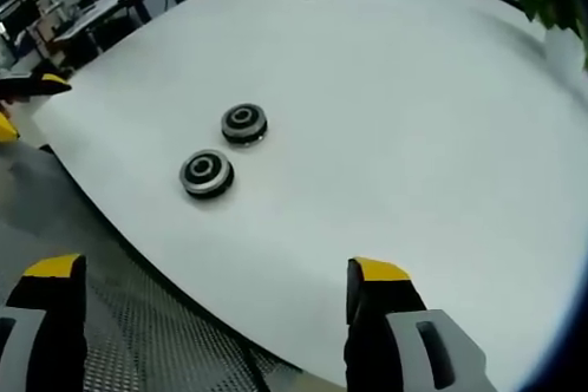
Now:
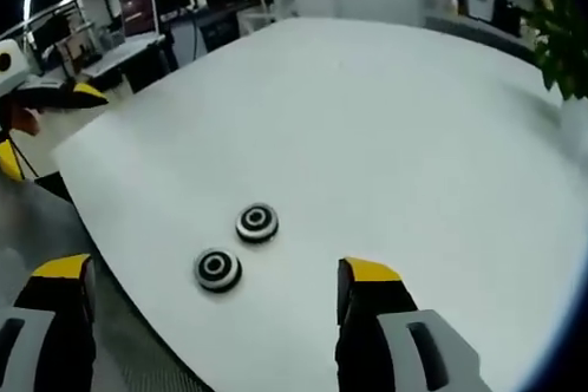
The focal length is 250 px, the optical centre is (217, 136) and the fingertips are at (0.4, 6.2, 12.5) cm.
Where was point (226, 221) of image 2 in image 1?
[210, 129]
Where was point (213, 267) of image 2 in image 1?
[200, 169]
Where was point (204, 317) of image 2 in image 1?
[197, 234]
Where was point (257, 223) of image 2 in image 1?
[244, 121]
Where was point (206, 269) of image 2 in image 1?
[192, 172]
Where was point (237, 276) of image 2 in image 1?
[229, 178]
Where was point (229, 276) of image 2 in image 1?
[219, 177]
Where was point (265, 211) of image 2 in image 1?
[251, 110]
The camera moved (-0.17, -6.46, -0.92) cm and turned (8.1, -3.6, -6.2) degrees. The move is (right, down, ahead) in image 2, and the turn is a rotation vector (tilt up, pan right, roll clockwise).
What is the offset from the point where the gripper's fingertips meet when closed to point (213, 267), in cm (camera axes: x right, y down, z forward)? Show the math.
In image 1: (200, 169)
Lens distortion: too large to triangulate
Estimated depth ~ 20.5 cm
Right of the camera ~ -0.4 cm
Down from the camera ~ 11.9 cm
Offset = (right, down, depth) - fingertips = (-0.4, 11.9, 20.5) - (0.4, 6.2, 12.5) = (-0.8, 5.7, 8.0) cm
If I closed now, would that point be between the fingertips? no
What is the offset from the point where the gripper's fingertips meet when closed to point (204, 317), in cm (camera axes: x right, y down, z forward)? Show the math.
In image 1: (197, 234)
Lens distortion: too large to triangulate
Estimated depth ~ 18.1 cm
Right of the camera ~ -1.1 cm
Down from the camera ~ 16.1 cm
Offset = (right, down, depth) - fingertips = (-1.1, 16.1, 18.1) - (0.4, 6.2, 12.5) = (-1.5, 9.9, 5.6) cm
If I closed now, would that point be between the fingertips? no
